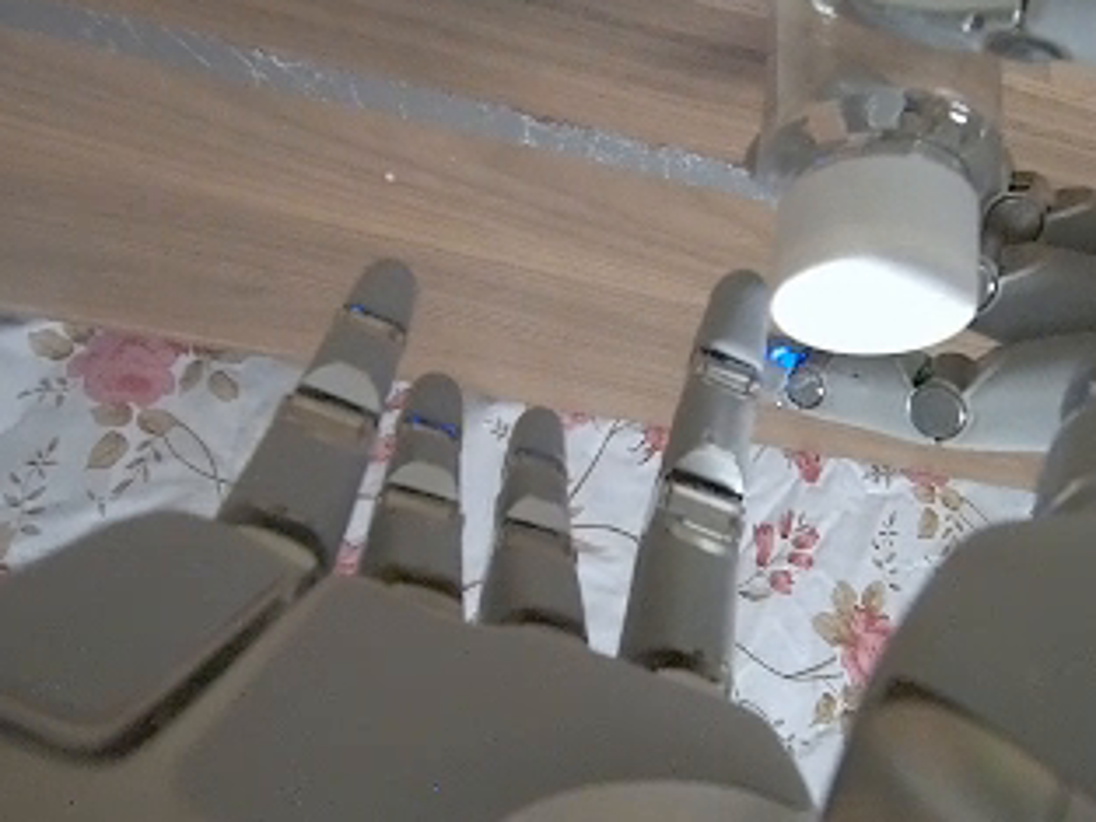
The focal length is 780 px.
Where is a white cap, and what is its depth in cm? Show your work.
Position in the image: (877, 229)
Endpoints: (775, 253), (978, 253)
Apparent size = 978 - 775 = 203 px
Physical size ≈ 3.8 cm
Distance = focal length × physical size / apparent size = 780 × 3.8 / 203 = 14.6 cm
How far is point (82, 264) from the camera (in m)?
0.420
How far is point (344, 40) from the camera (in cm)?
27.3
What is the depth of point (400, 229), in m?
0.370
